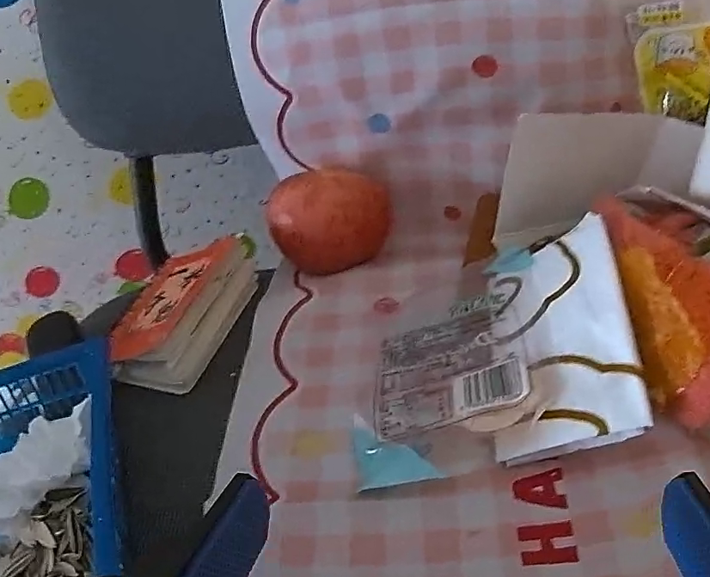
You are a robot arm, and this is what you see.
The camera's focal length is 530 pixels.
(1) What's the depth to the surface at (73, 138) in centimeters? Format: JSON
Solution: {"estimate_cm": 41.6}
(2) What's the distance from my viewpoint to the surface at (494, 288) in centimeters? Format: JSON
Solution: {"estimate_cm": 27.7}
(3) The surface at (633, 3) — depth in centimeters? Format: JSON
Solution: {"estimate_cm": 25.4}
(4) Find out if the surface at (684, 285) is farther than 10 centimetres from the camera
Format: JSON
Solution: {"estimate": true}
